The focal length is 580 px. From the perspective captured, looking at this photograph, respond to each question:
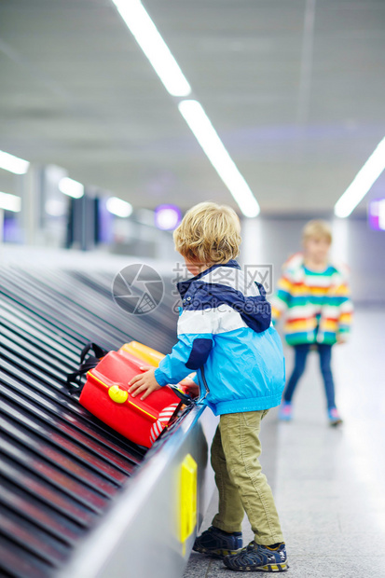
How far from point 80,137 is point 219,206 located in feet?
29.6

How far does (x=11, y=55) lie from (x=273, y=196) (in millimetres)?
12264

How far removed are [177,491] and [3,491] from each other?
514 mm

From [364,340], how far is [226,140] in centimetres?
459

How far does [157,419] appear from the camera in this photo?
215 cm

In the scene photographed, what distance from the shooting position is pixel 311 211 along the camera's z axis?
72.9 ft

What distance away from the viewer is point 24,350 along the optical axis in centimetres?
275

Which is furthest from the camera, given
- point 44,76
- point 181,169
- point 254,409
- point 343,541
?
point 181,169

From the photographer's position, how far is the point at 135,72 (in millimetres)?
7004

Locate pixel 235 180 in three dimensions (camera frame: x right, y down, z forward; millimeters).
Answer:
(1115, -2823, 15055)

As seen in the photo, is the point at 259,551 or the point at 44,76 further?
the point at 44,76

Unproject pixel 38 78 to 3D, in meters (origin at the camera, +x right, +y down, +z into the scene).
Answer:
(-1.98, -2.70, 7.45)

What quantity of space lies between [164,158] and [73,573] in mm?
11932

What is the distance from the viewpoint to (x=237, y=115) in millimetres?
8891

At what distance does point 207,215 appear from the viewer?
2.16m

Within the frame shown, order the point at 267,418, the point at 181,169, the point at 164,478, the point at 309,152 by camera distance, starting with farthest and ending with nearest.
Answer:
1. the point at 181,169
2. the point at 309,152
3. the point at 267,418
4. the point at 164,478

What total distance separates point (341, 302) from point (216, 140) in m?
6.58

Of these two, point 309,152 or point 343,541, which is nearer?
point 343,541

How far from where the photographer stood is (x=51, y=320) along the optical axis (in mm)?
3398

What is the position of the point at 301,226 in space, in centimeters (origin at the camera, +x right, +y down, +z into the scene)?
(440, -254, 2338)

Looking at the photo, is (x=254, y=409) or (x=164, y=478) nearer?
(x=164, y=478)

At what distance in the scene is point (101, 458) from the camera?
6.72 ft

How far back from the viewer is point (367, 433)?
4266mm
